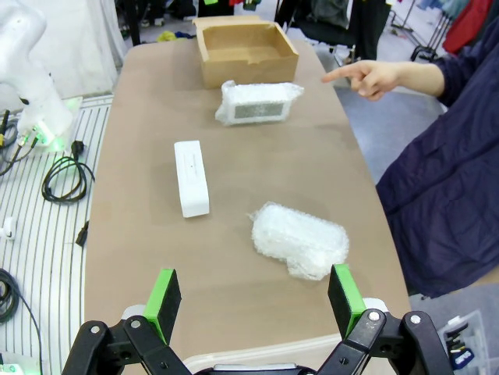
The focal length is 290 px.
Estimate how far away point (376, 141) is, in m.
1.891
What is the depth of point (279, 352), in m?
0.334
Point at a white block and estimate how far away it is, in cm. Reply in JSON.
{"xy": [192, 187], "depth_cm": 46.7}
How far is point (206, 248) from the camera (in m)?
0.490
